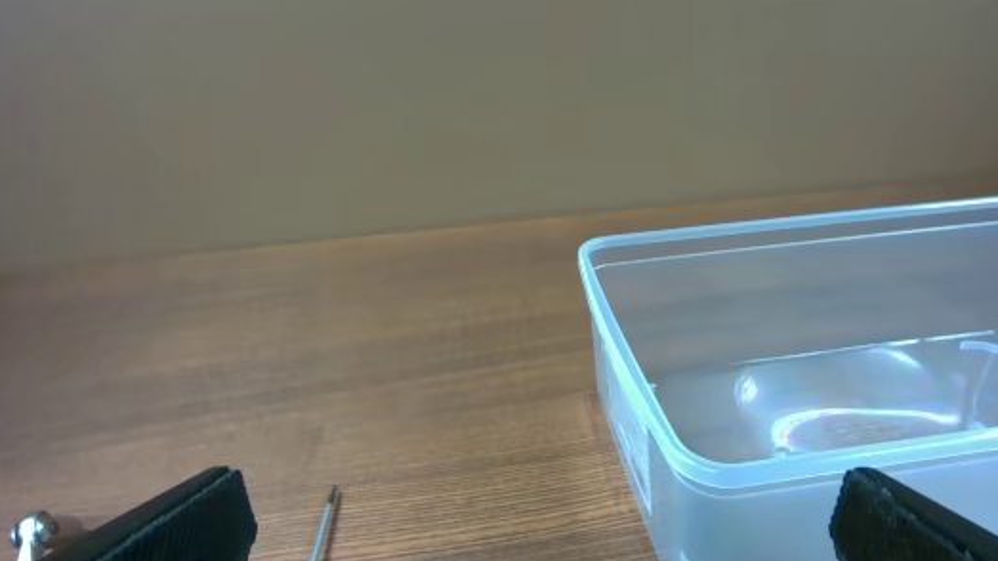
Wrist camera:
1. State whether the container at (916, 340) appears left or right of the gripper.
right
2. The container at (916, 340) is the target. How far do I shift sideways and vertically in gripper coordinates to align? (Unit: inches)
right: 9.5 inches, down: 5.5 inches
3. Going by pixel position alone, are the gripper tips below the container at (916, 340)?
yes
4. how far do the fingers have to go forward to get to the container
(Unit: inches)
about 10.7 inches
